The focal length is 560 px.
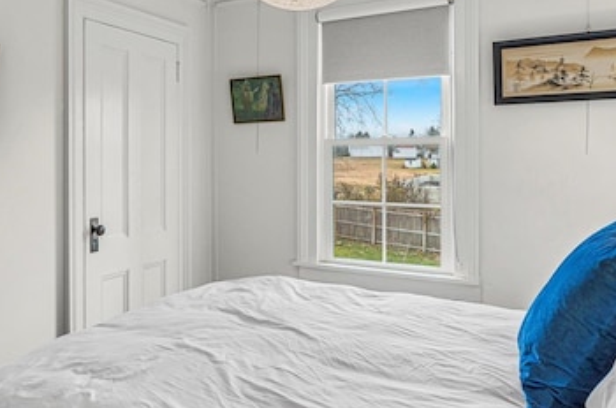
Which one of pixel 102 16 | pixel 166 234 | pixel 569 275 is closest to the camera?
pixel 569 275

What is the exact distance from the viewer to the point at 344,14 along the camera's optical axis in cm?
348

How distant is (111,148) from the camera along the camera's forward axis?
10.1 feet

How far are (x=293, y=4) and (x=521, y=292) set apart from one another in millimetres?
2100

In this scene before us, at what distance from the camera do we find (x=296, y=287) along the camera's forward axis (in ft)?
8.07

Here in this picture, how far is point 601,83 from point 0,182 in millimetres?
2998

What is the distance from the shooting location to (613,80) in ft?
9.68

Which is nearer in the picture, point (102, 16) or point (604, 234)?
point (604, 234)

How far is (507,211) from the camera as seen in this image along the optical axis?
321 centimetres

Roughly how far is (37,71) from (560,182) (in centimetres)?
277

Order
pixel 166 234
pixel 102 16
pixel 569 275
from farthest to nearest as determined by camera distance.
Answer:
pixel 166 234 > pixel 102 16 > pixel 569 275

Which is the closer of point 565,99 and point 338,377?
point 338,377

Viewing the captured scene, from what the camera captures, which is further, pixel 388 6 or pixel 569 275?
pixel 388 6

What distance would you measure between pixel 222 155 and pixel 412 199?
1349mm

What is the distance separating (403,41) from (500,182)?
100 centimetres

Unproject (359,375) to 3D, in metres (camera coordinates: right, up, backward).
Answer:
(0.13, -0.46, -1.56)

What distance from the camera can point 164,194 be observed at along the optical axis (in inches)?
138

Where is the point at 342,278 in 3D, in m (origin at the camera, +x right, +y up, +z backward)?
(0.20, -0.47, -3.61)

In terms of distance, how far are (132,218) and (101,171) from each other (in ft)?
1.25

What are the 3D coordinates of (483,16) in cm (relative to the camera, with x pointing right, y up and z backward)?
(97, 106, -320)

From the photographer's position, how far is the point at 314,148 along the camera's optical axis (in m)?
3.66

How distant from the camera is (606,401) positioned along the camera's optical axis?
119cm

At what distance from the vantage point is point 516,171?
319 cm
